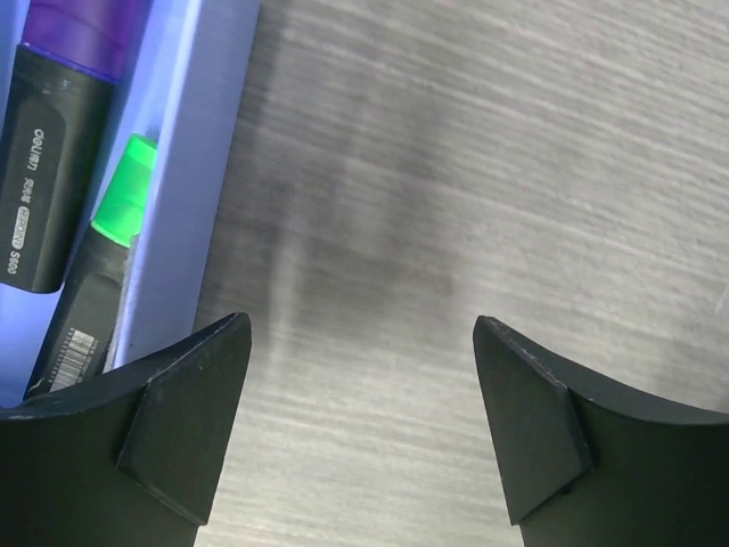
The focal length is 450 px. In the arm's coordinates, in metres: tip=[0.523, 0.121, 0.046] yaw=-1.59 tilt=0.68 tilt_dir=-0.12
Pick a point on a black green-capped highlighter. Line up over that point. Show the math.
Black green-capped highlighter: at (76, 341)
Spot straight below the gripper: (354, 307)
Offset right in the picture ≈ -0.094 m
Offset up in the picture ≈ -0.006 m
Picture right, in the arm's axes = (cos(yaw), sin(yaw)) = (cos(-1.59), sin(-1.59)) = (-0.019, -1.000)
Picture up, in the arm's axes = (-sin(yaw), cos(yaw)) = (1.000, -0.019)
Move = offset right × picture right + offset up × picture up = -0.094 × (-0.019, -1.000) + (-0.006) × (1.000, -0.019) = (-0.004, 0.094) m
Goal = tip + move = (0.523, 0.121) + (-0.004, 0.094) = (0.519, 0.215) m
Length of the move = √((-0.004)² + 0.094²) = 0.094 m
Lined up to begin with (within 0.02 m)? 0.094 ≥ 0.02, so no
